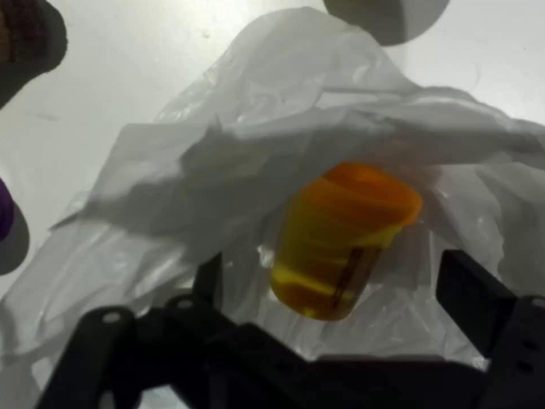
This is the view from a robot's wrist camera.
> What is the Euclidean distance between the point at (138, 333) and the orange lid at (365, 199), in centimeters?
8.5 cm
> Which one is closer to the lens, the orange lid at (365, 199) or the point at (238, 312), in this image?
The orange lid at (365, 199)
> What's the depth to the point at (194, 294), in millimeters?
119 mm
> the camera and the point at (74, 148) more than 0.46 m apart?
No
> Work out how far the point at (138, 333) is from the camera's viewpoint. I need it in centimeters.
10.9 cm
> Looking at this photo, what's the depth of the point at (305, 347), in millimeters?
206 mm
